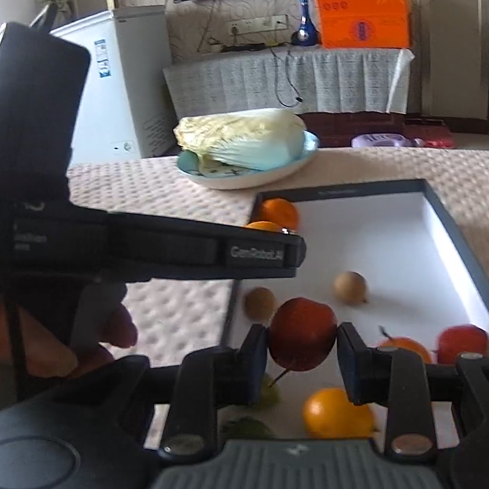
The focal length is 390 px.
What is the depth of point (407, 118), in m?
1.978
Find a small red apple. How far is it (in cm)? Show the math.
Location: (304, 340)
Endpoints: (269, 326), (333, 346)
Apparent size = √((333 - 269)² + (346 - 326)²) = 67 px
Real size ≈ 2.2 cm
Depth = focal length · real size / apparent size = 390 · 2.2 / 67 = 12.8 cm
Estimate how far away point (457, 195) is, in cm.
42.6
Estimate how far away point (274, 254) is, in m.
0.150
